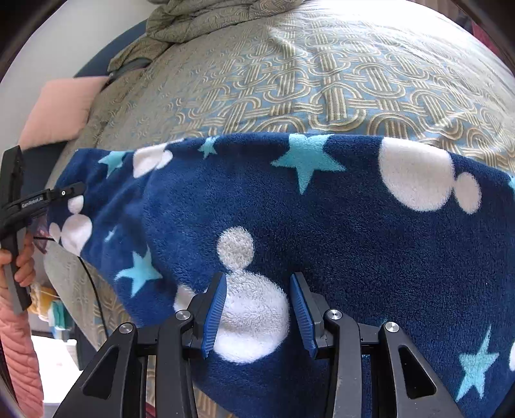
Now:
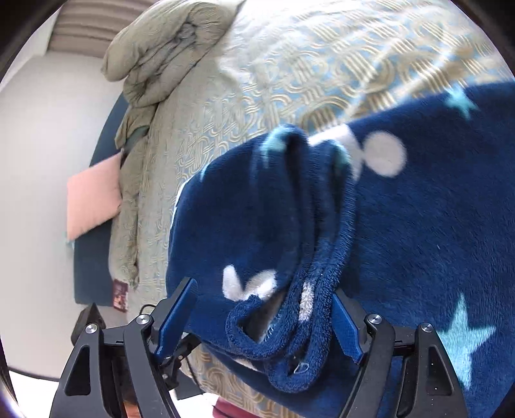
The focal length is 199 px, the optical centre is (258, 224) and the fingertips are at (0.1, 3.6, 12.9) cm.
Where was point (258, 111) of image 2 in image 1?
[313, 87]
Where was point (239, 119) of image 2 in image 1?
[284, 84]
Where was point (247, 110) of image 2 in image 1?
[299, 80]
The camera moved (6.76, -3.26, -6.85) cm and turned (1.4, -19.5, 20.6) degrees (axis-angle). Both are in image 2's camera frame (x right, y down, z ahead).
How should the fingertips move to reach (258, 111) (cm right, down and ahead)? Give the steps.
Same point in image 1: (313, 87)
Lens distortion: significant, but it mostly cancels in the depth
Corrected for the turn = (313, 87) rotated by (-1.4, 19.5, -20.6) degrees = (332, 54)
Shift in x = 332 - 258 = 74 px
Pixels from centre = 332 - 258 = 74 px
Depth = (focal length * move right - pixels from centre * move ahead) / shift = (199 * 6.76 - 74 * (-6.85)) / 74 = (1345.24 - (-506.9)) / 74 = 1852.14 / 74 = 25.0 cm
Right of the camera: about 0.1 cm
Down from the camera: about -16.3 cm
From the fingertips = (right, down, depth) - fingertips = (0.1, -16.3, 25.0) - (0.1, 3.6, 12.9) = (0.0, -19.9, 12.1) cm
Between the fingers? no
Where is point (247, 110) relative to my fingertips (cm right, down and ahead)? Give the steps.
Same point in image 1: (299, 80)
Lens distortion: significant, but it mostly cancels in the depth
Corrected for the turn = (299, 80) rotated by (-1.4, 19.5, -20.6) degrees = (314, 57)
Shift in x = 314 - 247 = 67 px
Pixels from centre = 314 - 258 = 56 px
Depth = (focal length * move right - pixels from centre * move ahead) / shift = (199 * 6.76 - 56 * (-6.85)) / 67 = (1345.24 - (-383.6)) / 67 = 1728.84 / 67 = 25.8 cm
Right of the camera: about -1.7 cm
Down from the camera: about -17.0 cm
From the fingertips = (right, down, depth) - fingertips = (-1.7, -17.0, 25.8) - (0.1, 3.6, 12.9) = (-1.8, -20.6, 12.9) cm
Between the fingers? no
